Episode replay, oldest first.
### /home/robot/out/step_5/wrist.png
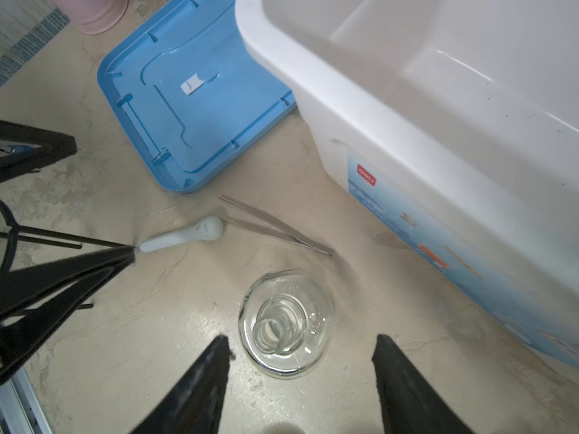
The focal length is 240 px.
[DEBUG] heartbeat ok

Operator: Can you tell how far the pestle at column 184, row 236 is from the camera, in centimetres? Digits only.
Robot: 26.8
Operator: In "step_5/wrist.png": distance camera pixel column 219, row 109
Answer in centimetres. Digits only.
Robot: 30.7
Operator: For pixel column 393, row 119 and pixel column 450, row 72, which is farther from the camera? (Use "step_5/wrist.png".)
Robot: pixel column 450, row 72
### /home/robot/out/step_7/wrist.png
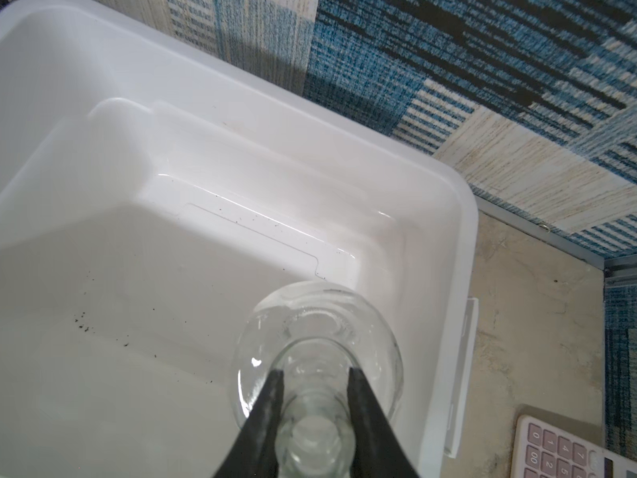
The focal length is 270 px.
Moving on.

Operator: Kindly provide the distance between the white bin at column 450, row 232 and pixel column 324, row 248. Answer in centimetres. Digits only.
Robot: 16.7
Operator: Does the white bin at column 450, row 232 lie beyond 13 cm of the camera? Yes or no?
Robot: yes
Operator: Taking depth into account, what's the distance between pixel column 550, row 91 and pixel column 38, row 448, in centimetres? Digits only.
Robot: 58.6
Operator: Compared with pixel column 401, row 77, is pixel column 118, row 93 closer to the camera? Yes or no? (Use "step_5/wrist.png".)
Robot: no
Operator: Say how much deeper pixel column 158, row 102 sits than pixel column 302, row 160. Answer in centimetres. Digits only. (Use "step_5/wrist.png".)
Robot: 5.3
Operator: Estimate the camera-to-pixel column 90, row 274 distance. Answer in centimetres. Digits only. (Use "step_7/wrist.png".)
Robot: 28.3
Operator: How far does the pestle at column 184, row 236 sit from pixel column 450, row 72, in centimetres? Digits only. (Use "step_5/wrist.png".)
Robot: 33.1
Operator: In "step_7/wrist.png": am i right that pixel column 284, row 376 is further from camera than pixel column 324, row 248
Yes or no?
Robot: no
